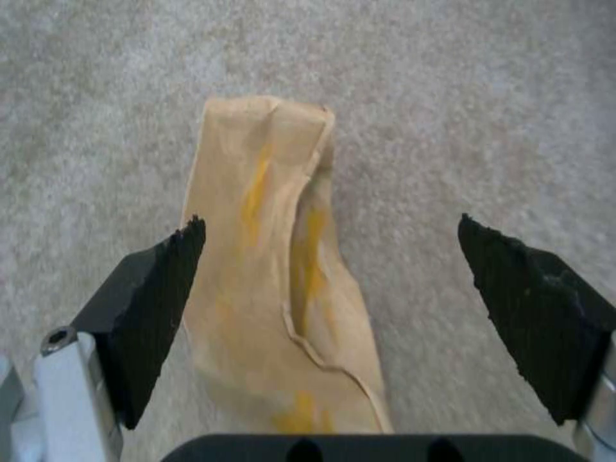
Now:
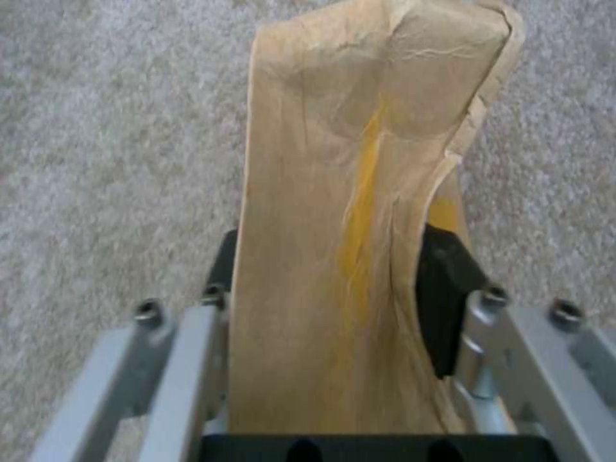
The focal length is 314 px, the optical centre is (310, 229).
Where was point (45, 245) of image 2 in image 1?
[78, 207]
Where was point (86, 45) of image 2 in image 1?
[116, 77]
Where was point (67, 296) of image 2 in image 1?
[92, 242]
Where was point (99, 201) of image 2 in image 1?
[119, 185]
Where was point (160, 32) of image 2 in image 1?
[172, 79]
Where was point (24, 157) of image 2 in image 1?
[66, 146]
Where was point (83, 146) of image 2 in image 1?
[110, 147]
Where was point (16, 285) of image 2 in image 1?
[55, 230]
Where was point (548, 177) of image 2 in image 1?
[411, 220]
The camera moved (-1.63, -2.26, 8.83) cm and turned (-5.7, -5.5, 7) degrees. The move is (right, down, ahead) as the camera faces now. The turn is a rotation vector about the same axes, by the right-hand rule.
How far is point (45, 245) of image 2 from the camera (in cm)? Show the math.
Match in image 1: (78, 207)
Lens distortion: small
With the camera's turn undone = (78, 207) rotated by (5.7, 5.5, -7) degrees = (117, 203)
Parallax in x = 117 − 45 = 72 px
Pixels from centre = 117 − 310 = -193 px
Depth = (focal length × move right − pixels from centre × move ahead) ÷ parallax = (314 × (-1.63) − (-193) × 8.83) ÷ 72 = (-511.82 − (-1704.19)) ÷ 72 = 1192.37 ÷ 72 = 16.6 cm
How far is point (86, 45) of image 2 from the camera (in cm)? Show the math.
Match in image 1: (116, 77)
Lens distortion: small, but non-square pixels can throw off triangulation
Depth ≈ 20.9 cm
